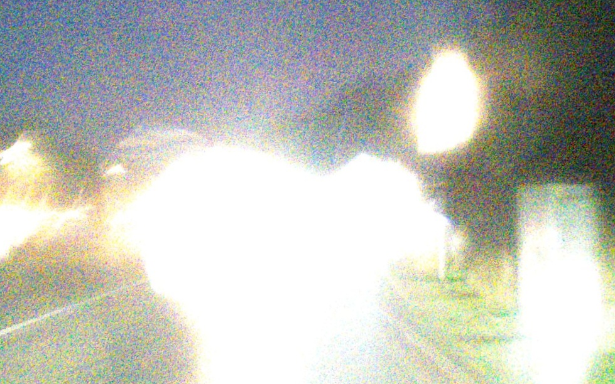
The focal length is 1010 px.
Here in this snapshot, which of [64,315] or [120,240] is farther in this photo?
[120,240]

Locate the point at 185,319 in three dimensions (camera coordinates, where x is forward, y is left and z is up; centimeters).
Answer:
(1407, 171, -170)

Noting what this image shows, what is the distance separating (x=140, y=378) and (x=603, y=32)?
10.4 m

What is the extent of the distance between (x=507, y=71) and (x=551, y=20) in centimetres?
211

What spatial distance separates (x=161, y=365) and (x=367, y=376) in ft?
6.56

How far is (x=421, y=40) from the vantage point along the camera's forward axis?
21.2 m

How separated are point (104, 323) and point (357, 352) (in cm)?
386

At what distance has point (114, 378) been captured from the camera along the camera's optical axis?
9.01 m

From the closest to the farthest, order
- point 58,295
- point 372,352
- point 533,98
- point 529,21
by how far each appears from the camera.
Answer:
point 372,352 → point 58,295 → point 529,21 → point 533,98

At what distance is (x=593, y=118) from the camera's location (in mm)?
15693

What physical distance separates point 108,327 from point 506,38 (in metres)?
11.5

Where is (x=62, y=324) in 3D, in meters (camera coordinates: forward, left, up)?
(12.94, 3.17, -1.63)

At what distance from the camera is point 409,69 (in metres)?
21.3

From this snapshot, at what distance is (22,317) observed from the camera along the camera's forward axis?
13.7m

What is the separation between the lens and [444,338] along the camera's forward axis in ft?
37.8

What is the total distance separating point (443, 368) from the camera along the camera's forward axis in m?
10.6

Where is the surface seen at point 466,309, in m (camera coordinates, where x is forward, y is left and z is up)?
(14.31, -2.22, -1.57)

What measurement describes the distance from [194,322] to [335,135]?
2944cm

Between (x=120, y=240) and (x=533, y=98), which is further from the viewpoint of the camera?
(x=120, y=240)

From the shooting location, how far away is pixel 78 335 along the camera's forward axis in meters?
11.9

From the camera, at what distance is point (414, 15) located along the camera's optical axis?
21.1m

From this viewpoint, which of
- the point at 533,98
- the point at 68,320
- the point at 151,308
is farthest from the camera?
the point at 533,98

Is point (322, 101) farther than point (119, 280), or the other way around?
point (322, 101)
